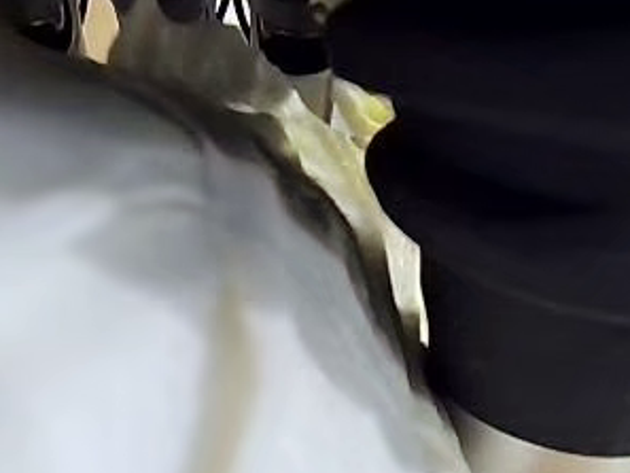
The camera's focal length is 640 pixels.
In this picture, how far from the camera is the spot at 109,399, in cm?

6.6cm

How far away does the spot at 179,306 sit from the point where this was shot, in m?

0.079m

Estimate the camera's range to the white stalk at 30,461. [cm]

5.5cm

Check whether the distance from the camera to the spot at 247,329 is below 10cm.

Yes

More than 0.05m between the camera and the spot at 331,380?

Yes

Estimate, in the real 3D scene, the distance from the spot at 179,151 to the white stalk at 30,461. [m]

0.053m

